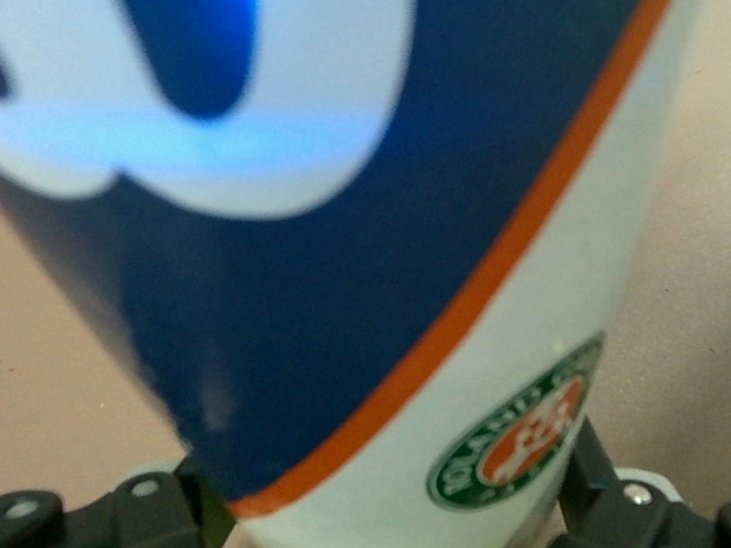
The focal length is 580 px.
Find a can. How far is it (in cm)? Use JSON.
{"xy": [455, 205], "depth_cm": 8.8}
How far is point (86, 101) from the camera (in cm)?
8.2
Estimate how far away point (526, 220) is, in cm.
9.0
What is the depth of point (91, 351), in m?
0.215
